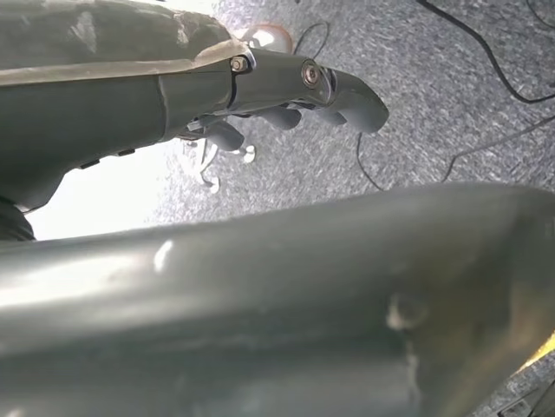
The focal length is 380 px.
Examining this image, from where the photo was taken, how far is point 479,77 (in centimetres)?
58.6

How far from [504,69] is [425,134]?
0.14 metres

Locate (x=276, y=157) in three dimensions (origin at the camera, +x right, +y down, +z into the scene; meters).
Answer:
(-0.004, -0.127, 0.939)

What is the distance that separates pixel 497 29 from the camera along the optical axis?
0.57m

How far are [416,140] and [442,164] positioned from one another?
6.9 centimetres

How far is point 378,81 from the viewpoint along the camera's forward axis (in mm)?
737

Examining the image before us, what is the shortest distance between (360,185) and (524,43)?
1.120ft

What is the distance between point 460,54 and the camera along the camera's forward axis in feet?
2.02

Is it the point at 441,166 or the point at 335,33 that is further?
the point at 335,33

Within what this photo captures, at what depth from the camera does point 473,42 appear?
23.66 inches

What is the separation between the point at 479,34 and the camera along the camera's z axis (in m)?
0.59

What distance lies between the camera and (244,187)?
39.54 inches

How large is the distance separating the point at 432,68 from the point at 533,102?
0.18m

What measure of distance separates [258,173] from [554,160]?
637mm

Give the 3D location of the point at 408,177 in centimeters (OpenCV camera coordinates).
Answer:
(23.0, -5.4, 66.1)

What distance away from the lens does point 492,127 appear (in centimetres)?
56.1

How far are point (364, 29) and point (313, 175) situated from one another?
12.68 inches

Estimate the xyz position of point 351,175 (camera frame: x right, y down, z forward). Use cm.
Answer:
(15.0, -6.6, 76.0)

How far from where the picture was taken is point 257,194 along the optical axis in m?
0.97
